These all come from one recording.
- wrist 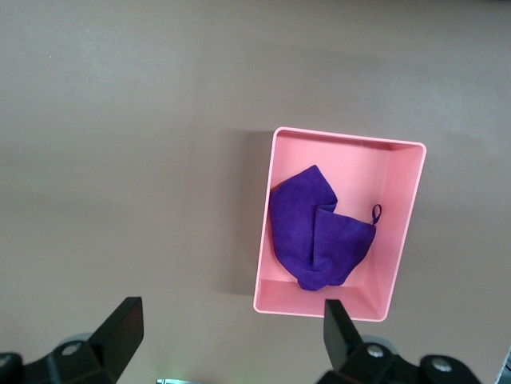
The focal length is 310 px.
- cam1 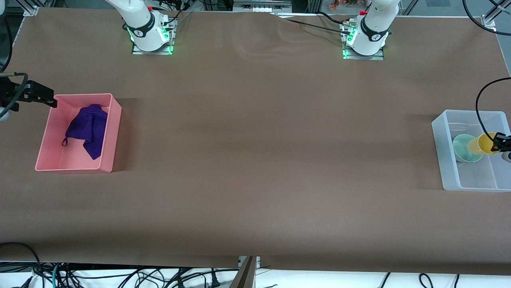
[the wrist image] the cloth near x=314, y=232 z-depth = 57.7 cm
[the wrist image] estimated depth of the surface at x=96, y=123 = 55.2 cm
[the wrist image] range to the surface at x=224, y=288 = 63.7 cm
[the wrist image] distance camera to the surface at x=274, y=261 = 62.4 cm
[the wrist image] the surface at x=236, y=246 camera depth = 61.6 cm
